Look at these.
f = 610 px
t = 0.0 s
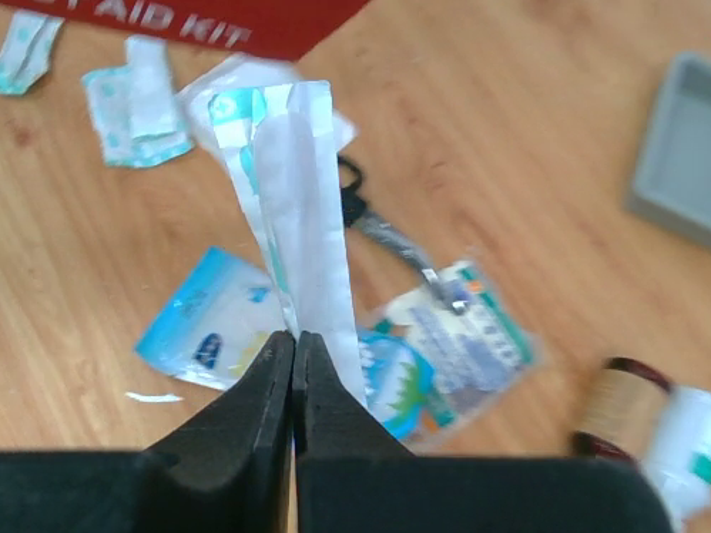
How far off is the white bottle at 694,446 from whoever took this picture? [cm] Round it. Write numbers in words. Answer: thirty-nine centimetres
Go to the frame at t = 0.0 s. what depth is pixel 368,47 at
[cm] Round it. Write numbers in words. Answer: forty-nine centimetres
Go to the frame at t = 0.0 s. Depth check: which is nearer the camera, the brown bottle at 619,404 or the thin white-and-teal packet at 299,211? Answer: the thin white-and-teal packet
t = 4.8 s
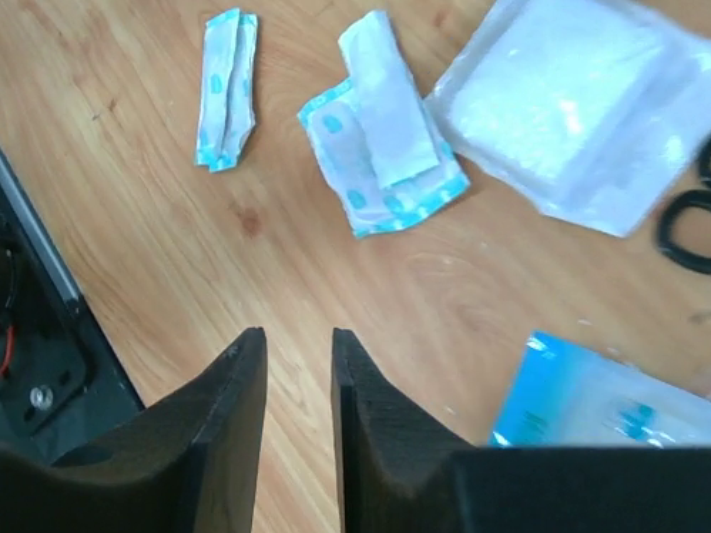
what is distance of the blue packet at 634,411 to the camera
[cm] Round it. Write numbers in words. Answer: twenty-four centimetres
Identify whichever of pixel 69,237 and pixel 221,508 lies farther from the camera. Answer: pixel 69,237
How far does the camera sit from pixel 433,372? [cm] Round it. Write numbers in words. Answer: twenty-nine centimetres
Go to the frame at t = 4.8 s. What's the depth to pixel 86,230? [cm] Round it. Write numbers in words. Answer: thirty-seven centimetres
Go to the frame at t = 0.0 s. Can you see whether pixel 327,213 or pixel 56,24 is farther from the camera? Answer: pixel 56,24
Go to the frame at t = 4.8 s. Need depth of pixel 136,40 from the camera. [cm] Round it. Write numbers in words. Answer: thirty-eight centimetres
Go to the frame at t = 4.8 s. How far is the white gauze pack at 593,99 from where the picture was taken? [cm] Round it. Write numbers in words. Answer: twenty-six centimetres
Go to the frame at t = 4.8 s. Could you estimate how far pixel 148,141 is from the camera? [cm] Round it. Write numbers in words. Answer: thirty-six centimetres
